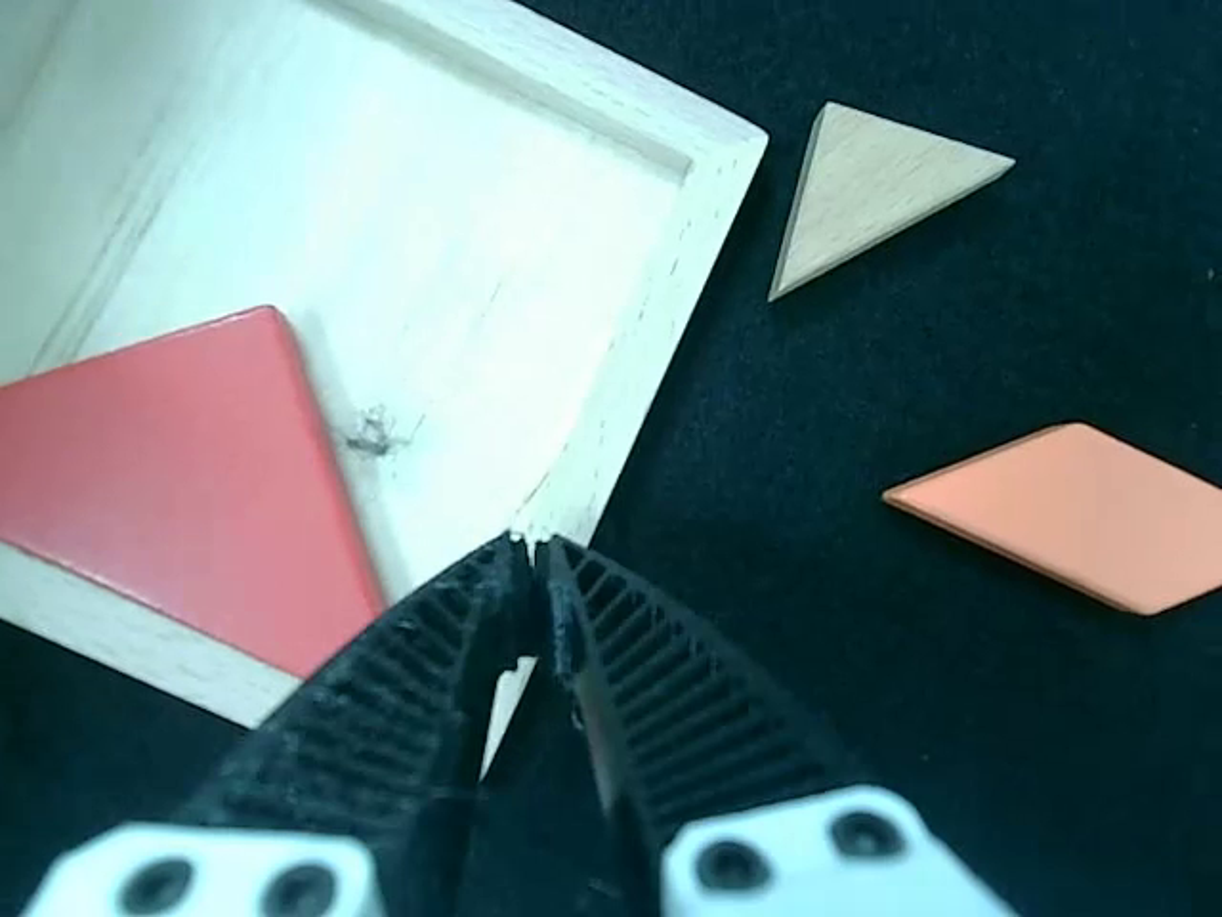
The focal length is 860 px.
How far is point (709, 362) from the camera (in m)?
0.154
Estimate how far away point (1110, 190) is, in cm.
16.2
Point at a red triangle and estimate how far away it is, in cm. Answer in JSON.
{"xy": [172, 478], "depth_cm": 14.4}
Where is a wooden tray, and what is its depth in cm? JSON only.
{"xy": [659, 325], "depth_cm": 15.2}
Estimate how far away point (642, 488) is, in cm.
15.2
